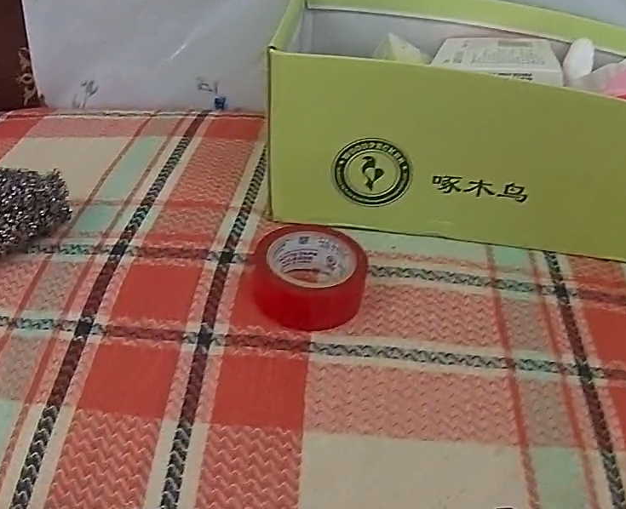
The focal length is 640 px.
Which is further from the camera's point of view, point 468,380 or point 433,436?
point 468,380

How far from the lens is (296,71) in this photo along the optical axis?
0.852 ft

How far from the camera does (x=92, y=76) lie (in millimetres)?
427

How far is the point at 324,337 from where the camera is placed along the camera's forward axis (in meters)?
0.249

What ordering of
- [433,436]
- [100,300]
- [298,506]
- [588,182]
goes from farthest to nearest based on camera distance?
[588,182] → [100,300] → [433,436] → [298,506]

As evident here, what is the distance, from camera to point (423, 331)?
255 mm

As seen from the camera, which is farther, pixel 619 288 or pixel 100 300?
pixel 619 288

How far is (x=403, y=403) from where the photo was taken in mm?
225

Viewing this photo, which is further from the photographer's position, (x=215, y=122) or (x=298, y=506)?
(x=215, y=122)

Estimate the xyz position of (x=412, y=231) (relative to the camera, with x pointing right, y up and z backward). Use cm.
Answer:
(4.8, 1.2, -30.6)

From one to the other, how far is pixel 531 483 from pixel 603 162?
6.08 inches

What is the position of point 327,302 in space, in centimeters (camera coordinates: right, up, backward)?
(0.6, -1.9, -24.8)

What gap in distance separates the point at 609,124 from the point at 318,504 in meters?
0.204

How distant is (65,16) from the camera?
39.6 centimetres

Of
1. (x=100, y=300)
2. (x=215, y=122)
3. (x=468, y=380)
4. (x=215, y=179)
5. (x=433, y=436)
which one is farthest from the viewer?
(x=215, y=122)

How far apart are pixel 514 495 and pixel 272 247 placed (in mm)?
136

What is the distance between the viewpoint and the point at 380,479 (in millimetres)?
198

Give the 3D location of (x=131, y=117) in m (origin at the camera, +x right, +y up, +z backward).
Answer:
(-0.120, 0.095, -0.409)

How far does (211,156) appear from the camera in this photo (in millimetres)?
359

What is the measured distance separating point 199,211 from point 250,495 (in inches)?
6.26

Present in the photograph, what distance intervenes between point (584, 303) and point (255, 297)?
15.1cm

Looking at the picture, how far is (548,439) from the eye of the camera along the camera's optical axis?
0.213 metres

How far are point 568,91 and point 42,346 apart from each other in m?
0.243
